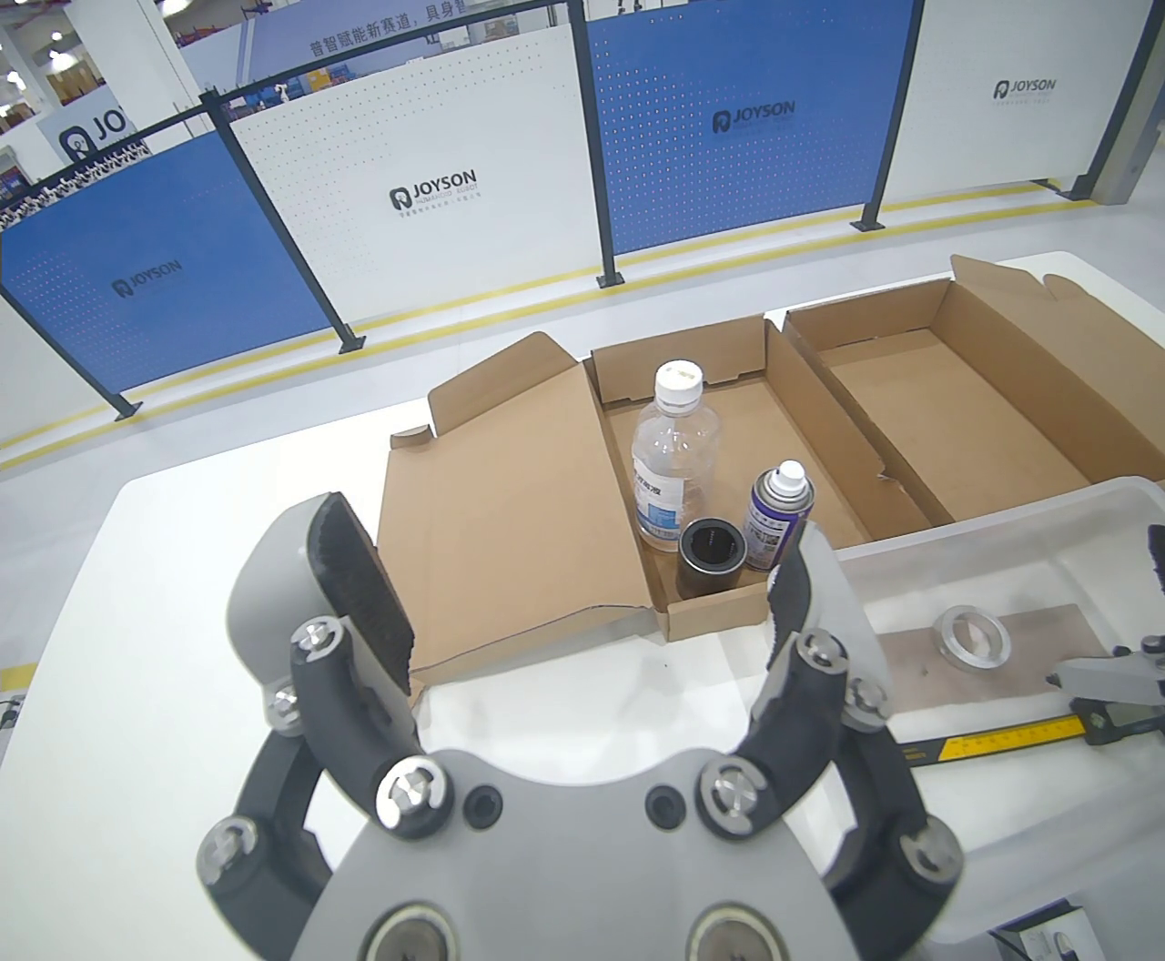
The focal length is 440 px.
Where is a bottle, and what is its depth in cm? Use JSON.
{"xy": [677, 431], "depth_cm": 29.8}
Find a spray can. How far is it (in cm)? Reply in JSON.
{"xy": [783, 491], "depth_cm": 30.4}
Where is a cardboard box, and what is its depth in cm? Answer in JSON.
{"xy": [997, 389], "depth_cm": 45.7}
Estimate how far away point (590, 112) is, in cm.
180.1
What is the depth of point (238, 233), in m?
1.929
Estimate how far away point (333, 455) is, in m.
0.575
